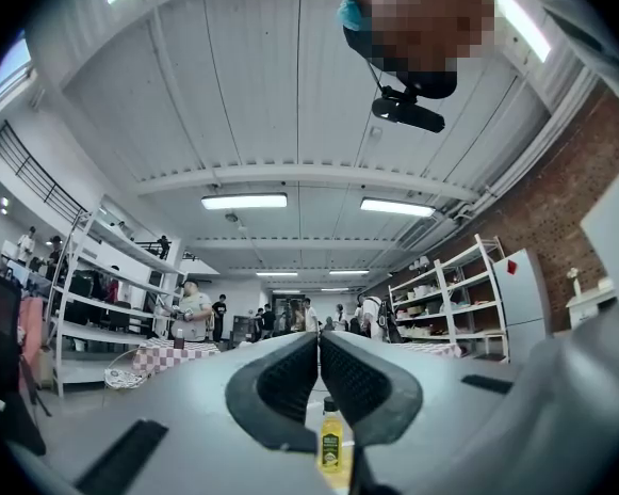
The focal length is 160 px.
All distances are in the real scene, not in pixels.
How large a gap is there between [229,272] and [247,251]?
1298 mm

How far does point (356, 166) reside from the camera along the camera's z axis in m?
1.94

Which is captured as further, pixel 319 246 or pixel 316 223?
pixel 319 246

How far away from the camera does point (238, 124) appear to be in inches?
55.13

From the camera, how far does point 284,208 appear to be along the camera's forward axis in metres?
2.72

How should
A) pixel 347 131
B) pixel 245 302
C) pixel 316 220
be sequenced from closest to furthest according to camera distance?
pixel 347 131 < pixel 316 220 < pixel 245 302

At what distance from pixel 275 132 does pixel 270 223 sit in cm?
178.9

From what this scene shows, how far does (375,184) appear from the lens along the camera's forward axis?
1958 mm

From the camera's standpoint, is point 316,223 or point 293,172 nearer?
point 293,172

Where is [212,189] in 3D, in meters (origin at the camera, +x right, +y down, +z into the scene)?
(-1.504, -0.902, 2.217)

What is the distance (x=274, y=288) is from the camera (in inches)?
199.77

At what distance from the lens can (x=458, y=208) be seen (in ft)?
7.27

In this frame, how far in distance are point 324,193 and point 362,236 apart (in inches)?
65.27

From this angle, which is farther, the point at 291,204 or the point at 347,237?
the point at 347,237

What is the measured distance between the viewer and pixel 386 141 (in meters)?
1.57

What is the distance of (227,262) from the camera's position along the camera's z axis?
4.66 m

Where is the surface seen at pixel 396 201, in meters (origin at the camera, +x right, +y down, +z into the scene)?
(1.206, -0.651, 2.008)

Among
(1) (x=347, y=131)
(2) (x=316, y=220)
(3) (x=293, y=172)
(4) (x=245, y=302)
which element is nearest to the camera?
(1) (x=347, y=131)

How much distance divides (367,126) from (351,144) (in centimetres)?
27.8

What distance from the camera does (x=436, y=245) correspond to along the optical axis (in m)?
3.14

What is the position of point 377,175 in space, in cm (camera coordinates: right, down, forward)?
(88.7, -95.1, 190.4)

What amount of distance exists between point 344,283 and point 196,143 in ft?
16.71

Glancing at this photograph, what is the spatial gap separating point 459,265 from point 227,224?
4.69 m
